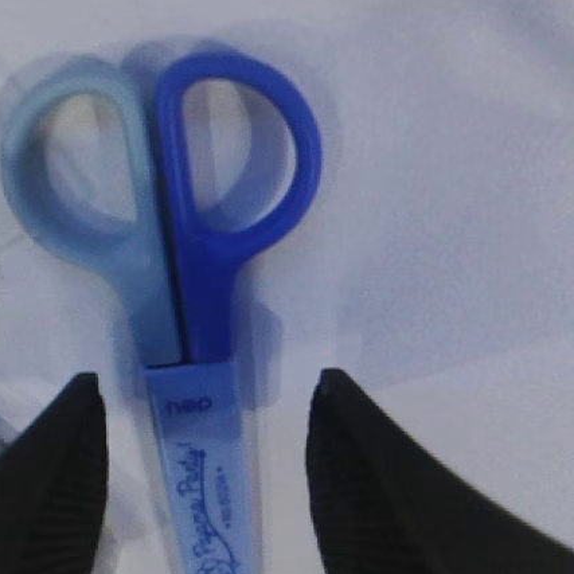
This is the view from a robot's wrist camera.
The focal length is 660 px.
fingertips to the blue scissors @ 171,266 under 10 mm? No
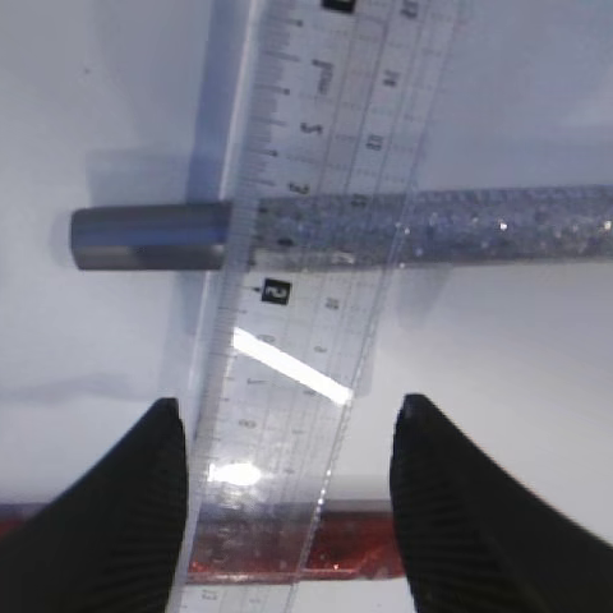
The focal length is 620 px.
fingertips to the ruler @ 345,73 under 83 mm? Yes
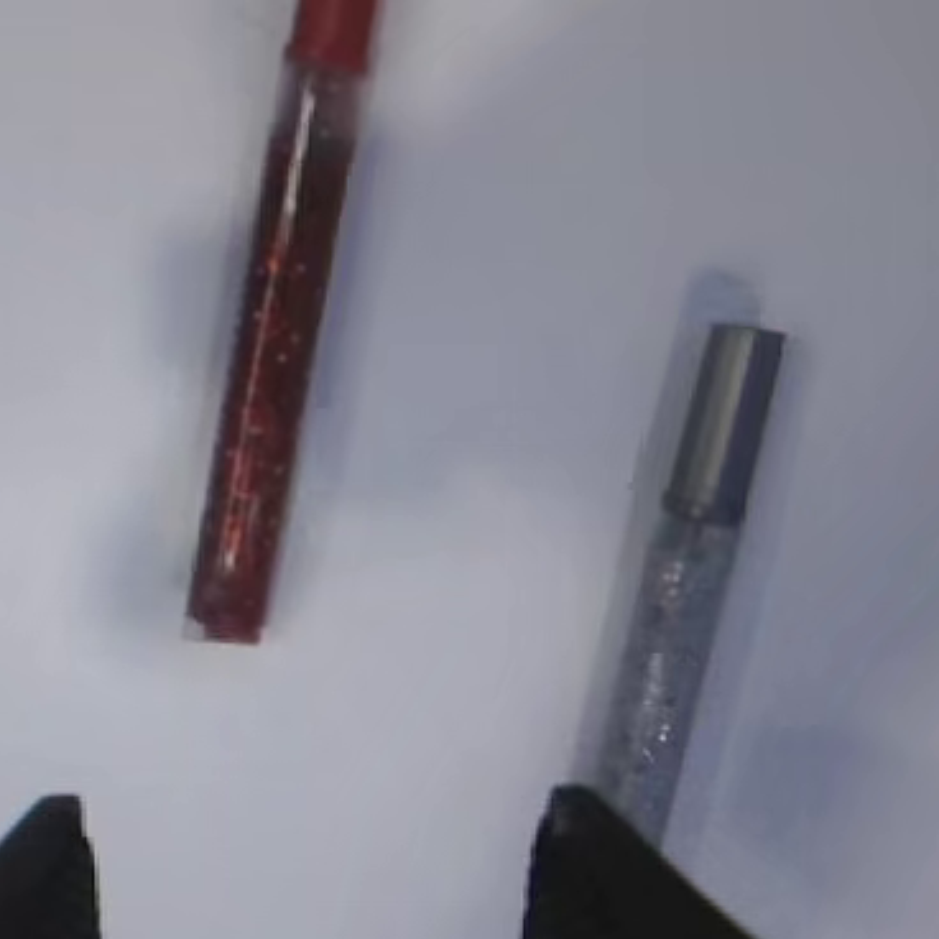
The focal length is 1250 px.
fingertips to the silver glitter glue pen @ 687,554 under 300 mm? Yes
